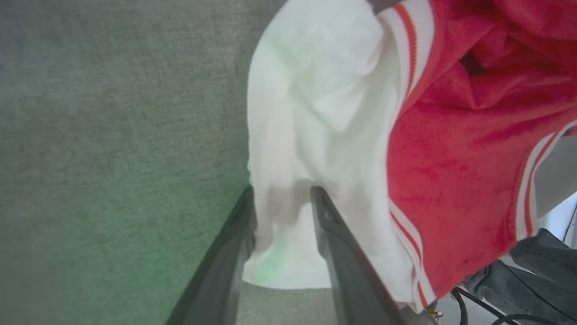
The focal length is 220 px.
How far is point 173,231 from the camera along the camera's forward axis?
0.298 ft

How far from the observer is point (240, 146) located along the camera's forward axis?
0.094 m

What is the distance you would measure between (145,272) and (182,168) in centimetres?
4.7

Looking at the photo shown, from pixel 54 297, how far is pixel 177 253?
0.049 m

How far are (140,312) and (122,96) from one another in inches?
3.60

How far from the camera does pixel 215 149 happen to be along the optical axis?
91mm

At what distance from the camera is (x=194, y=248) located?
95mm

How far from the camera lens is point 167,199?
8.8 cm

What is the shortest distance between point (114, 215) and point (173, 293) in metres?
0.044

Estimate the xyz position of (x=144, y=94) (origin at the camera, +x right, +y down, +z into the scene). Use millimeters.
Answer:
(-53, -23, 80)

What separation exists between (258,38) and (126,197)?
0.081 meters

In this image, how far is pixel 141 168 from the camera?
8.3cm

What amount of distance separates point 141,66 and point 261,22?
49 millimetres

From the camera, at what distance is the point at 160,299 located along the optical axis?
9.4 centimetres

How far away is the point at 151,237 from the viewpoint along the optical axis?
3.47 inches

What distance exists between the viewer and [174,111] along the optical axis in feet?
0.276

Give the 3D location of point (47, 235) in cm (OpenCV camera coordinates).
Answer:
(-8.9, 2.9, 7.6)

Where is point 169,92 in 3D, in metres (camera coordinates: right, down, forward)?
(-0.045, -0.024, 0.083)
